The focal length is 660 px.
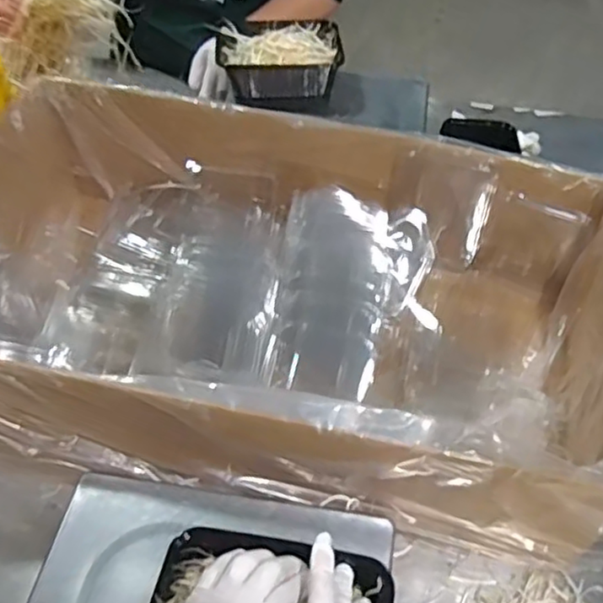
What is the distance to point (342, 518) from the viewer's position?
0.582m

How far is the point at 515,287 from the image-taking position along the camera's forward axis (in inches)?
35.40

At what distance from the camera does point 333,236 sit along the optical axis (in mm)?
825

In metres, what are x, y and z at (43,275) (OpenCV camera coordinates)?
(-0.318, -0.028, 0.866)

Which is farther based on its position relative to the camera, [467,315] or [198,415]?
[467,315]

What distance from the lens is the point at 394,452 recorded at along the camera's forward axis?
0.543m

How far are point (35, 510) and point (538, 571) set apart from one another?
1.733 ft

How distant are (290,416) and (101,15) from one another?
646 millimetres

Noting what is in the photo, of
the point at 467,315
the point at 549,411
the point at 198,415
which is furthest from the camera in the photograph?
the point at 467,315

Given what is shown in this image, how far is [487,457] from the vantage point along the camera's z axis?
20.89 inches

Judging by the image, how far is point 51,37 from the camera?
0.946 m

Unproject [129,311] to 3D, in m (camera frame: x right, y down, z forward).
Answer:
(-0.203, 0.016, 0.820)

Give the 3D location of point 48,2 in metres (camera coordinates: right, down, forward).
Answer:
(-0.316, -0.376, 0.897)

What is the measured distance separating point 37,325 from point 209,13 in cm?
63.1

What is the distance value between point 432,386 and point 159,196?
44.1 centimetres

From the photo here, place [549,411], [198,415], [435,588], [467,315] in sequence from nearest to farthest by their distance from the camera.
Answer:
[198,415] → [435,588] → [549,411] → [467,315]

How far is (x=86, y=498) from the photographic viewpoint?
0.606 meters

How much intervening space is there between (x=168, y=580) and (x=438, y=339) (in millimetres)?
435

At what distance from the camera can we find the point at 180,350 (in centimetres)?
79.1

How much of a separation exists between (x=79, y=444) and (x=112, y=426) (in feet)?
0.184

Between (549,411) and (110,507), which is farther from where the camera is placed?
(549,411)

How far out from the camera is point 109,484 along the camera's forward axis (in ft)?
2.031

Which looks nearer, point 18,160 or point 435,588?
point 435,588
